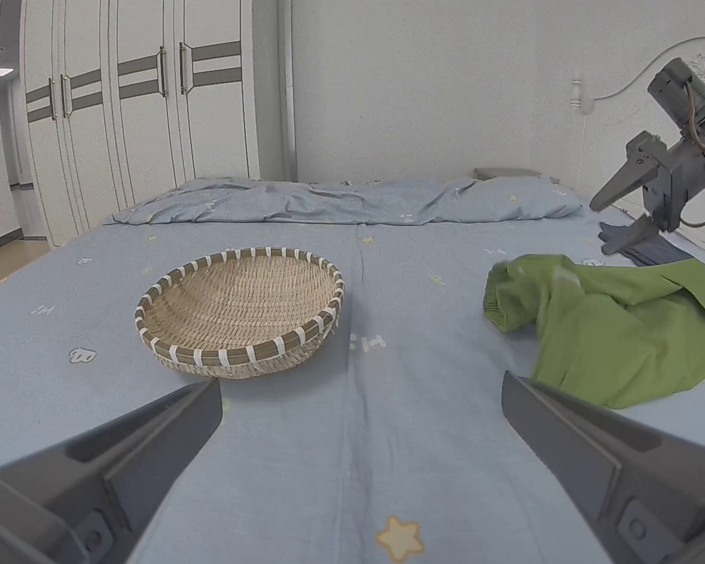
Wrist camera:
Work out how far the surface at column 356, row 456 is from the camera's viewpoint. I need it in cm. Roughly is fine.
28 centimeters

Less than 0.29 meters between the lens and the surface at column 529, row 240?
No

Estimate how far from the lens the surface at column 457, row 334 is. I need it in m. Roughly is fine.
0.43 meters

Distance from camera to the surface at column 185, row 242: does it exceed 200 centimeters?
No

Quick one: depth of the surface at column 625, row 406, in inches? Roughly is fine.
11 inches

